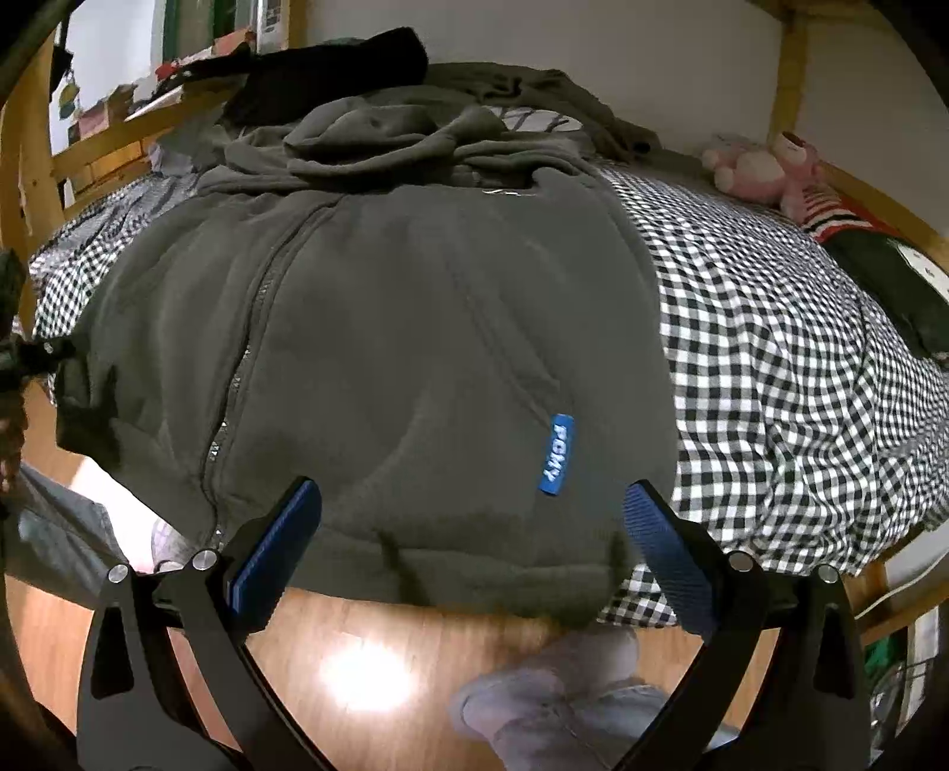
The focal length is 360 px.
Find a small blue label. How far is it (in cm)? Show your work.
Position in the image: (556, 453)
Endpoints: (549, 495), (565, 414)
Size in the image = sqrt((565 - 549)^2 + (495 - 414)^2) = 83 px
True size: about 3.9 cm
Distance from the camera = focal length * true size / size in the image = 360 * 3.9 / 83 = 16.9 cm
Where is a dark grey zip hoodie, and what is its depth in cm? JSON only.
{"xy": [385, 332], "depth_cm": 19.1}
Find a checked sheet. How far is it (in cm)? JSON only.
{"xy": [782, 380], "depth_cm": 18.4}
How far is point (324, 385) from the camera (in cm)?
18.1
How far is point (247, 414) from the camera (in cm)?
17.3
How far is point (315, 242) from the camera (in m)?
0.22
